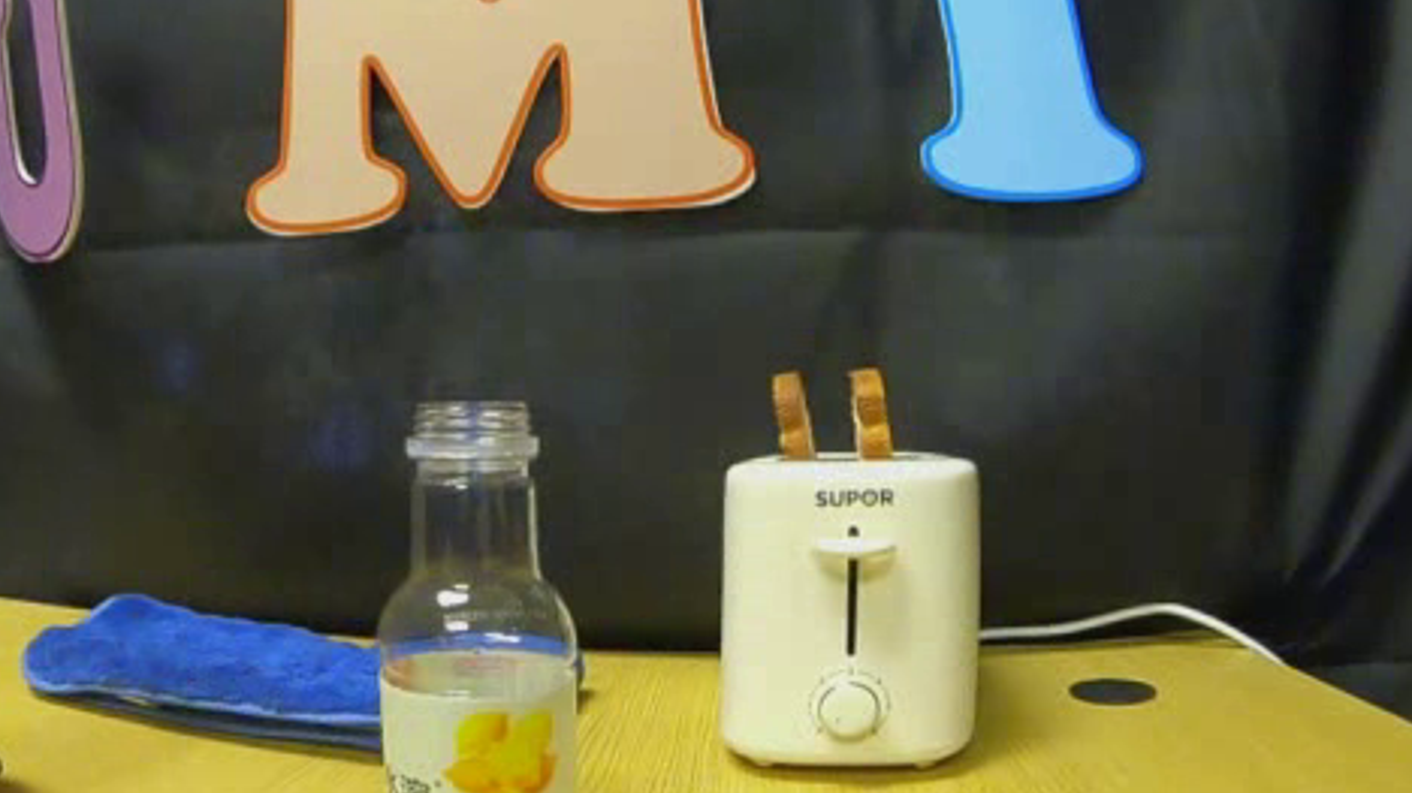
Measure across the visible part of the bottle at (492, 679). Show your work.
Actual size ≈ 5.8 cm
Edges: (381, 679), (577, 679)
Apparent size = 577 - 381 = 196 px
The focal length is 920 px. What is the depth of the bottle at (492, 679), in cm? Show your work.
Distance = focal length × actual size / apparent size = 920 × 5.8 / 196 = 27.2 cm
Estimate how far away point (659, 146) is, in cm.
57.3
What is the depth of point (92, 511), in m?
0.702
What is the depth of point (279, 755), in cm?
43.6
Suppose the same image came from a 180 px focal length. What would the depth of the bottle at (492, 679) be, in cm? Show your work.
Distance = focal length × actual size / apparent size = 180 × 5.8 / 196 = 5.3 cm
